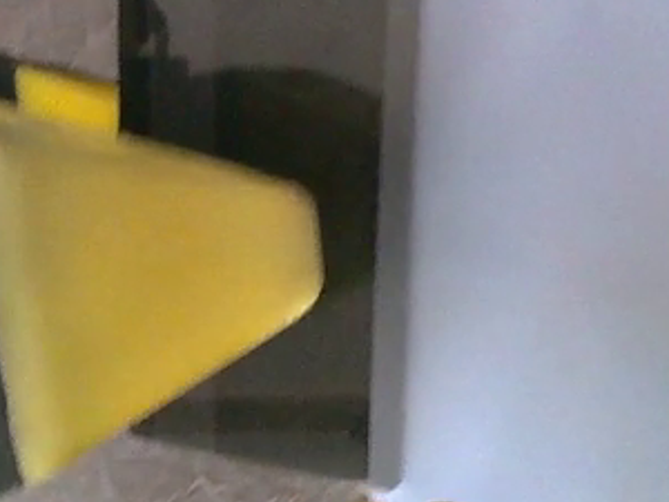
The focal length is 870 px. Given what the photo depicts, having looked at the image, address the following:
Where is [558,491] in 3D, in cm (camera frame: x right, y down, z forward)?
(3.2, 3.4, 12.3)

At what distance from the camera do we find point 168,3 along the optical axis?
0.145 m

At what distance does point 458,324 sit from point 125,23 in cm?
7.5

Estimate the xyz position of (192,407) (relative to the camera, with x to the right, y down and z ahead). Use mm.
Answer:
(-25, 28, 159)

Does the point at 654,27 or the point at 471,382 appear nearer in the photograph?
the point at 654,27

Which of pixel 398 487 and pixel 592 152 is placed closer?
pixel 592 152

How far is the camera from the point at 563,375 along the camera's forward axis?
0.120m

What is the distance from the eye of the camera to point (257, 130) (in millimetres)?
142

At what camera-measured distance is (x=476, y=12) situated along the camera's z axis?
0.398 ft

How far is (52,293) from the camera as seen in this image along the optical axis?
8.8 centimetres

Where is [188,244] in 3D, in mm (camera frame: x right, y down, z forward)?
(-16, -1, 97)

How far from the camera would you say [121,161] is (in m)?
0.093

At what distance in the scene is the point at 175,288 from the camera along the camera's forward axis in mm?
96

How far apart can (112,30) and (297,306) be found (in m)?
0.136

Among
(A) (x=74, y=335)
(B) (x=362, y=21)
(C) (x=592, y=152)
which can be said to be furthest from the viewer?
(B) (x=362, y=21)

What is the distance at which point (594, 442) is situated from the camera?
11.8 centimetres

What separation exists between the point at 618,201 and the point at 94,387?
0.067 metres

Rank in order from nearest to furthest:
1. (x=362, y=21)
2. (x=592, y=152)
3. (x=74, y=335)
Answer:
(x=74, y=335)
(x=592, y=152)
(x=362, y=21)

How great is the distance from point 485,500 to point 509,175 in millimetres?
50

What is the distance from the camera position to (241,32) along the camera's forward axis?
14.1cm

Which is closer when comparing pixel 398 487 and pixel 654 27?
pixel 654 27

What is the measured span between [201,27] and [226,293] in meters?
0.060

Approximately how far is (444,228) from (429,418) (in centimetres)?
3.0
